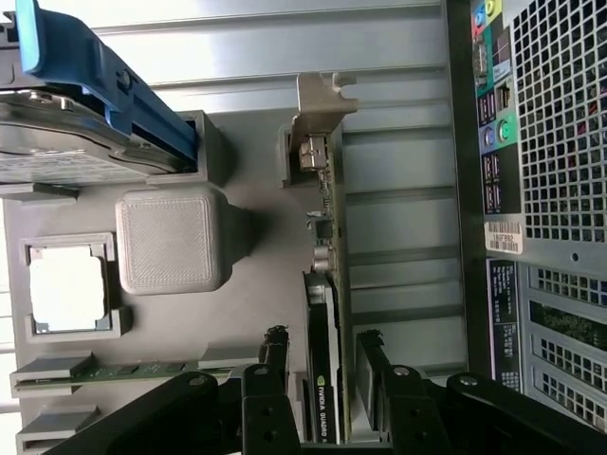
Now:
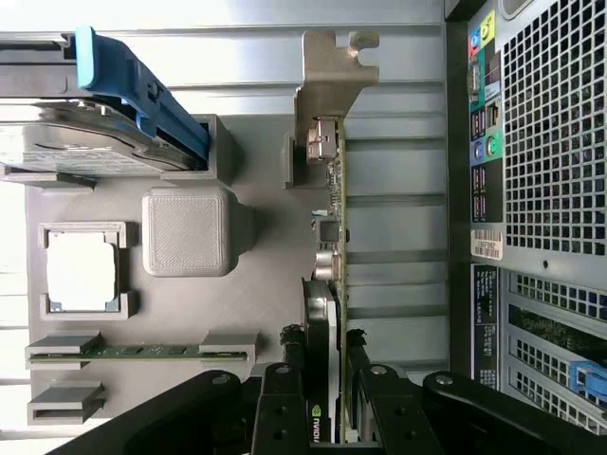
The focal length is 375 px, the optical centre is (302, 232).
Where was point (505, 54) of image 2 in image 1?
[516, 29]
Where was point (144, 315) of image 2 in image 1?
[138, 331]
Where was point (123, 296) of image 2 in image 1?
[114, 312]
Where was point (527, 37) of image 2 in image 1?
[541, 7]
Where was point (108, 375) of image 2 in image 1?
[103, 398]
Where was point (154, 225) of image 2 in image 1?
[130, 234]
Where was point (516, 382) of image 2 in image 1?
[542, 384]
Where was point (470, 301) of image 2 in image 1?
[487, 300]
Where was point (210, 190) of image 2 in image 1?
[194, 191]
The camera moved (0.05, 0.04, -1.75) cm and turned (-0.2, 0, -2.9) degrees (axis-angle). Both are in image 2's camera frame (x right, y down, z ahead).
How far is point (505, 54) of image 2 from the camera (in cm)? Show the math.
Same point in image 1: (516, 29)
Lens distortion: small
Without the rotation = (516, 29) rotated by (0.2, 0, 2.9) degrees = (526, 38)
Disparity in x = 526 - 505 = 21 px
Pixels from centre = 526 - 302 = 224 px
Depth = (focal length · move right - pixels from centre · move ahead) / disparity = (375 · 0.05 - 224 · (-1.75)) / 21 = (18.75 - (-392)) / 21 = 410.75 / 21 = 19.6 cm
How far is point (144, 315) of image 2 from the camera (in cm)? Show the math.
Same point in image 1: (138, 331)
Lens distortion: small
Without the rotation = (138, 331) rotated by (0.2, 0, 2.9) degrees = (133, 321)
Disparity in x = 133 - 144 = -11 px
Pixels from centre = 133 - 302 = -169 px
Depth = (focal length · move right - pixels from centre · move ahead) / disparity = (375 · 0.05 - (-169) · (-1.75)) / (-11) = (18.75 - 295.75) / (-11) = -277 / (-11) = 25.2 cm
